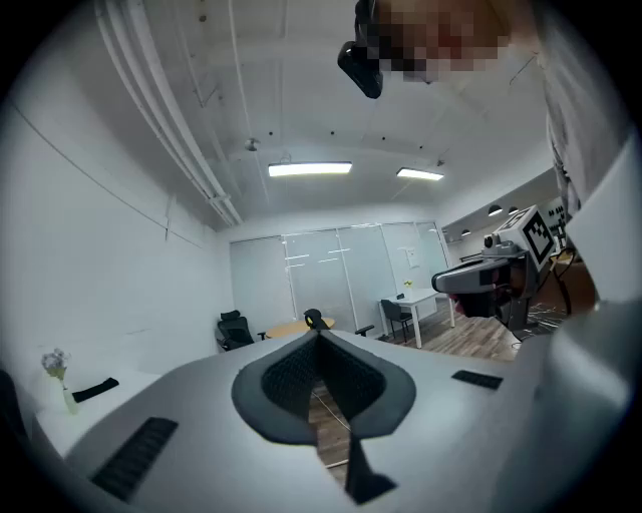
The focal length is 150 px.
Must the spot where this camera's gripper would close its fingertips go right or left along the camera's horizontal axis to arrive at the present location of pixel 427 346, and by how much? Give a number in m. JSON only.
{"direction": "right", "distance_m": 1.687}

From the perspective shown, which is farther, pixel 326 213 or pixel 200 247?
pixel 326 213

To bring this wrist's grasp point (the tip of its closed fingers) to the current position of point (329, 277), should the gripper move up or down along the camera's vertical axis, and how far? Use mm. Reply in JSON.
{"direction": "down", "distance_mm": 280}

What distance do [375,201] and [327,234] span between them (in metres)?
1.50

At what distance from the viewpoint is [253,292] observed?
2571 millimetres

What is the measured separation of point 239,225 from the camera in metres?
2.76

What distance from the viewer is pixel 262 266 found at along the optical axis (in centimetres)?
268.8

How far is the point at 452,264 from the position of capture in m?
3.27

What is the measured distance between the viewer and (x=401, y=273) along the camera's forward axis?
9.976 feet

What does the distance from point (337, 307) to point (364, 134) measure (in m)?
3.01

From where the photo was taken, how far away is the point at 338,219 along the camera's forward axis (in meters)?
3.08

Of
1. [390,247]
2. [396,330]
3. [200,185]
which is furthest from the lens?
[390,247]

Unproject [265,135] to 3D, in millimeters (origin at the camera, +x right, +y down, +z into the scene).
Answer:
(-775, -1831, 1812)

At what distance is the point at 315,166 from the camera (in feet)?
6.25

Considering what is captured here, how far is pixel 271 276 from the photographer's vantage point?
2.68 meters

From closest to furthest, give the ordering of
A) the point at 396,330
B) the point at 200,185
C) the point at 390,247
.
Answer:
the point at 200,185, the point at 396,330, the point at 390,247

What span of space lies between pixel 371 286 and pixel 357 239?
0.98 meters

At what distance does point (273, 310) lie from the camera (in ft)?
8.40

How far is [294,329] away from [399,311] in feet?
5.58

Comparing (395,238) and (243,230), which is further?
(395,238)

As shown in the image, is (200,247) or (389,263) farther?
(389,263)

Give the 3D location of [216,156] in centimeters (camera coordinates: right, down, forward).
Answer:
(-164.4, -166.6, 190.9)

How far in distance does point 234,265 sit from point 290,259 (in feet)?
3.48

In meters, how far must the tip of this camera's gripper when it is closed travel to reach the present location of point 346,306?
2.82

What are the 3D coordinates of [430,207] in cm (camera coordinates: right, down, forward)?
(321.3, -147.0, 362.3)

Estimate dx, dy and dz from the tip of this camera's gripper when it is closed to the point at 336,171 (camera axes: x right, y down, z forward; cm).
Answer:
(26.6, -134.6, 193.6)

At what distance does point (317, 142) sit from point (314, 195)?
3.813ft
